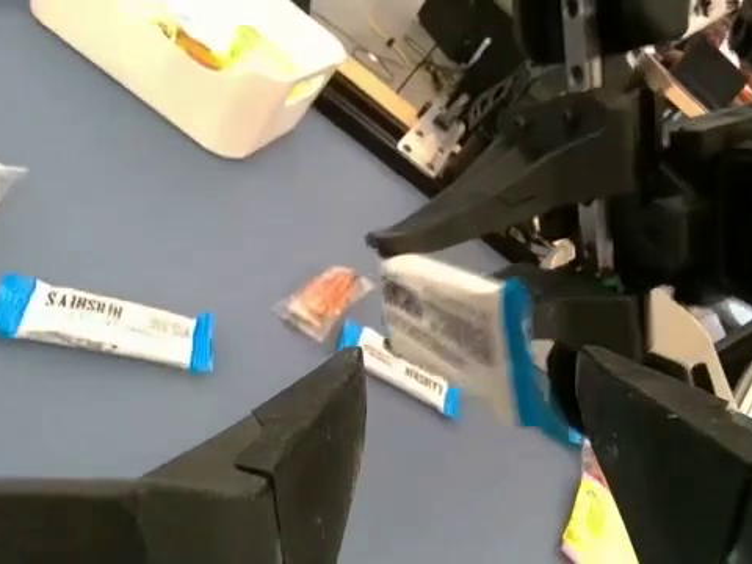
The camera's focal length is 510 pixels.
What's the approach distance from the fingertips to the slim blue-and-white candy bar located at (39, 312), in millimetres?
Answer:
105
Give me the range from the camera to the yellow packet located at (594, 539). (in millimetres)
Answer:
342
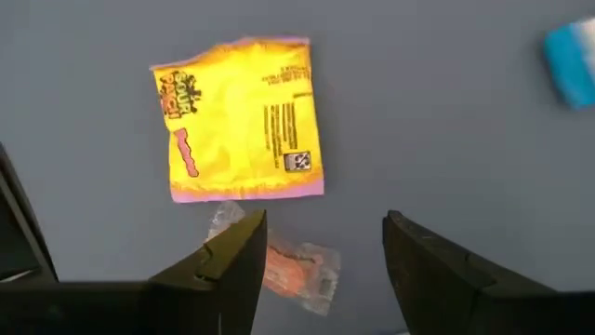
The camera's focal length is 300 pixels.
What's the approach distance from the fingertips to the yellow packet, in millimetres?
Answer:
48
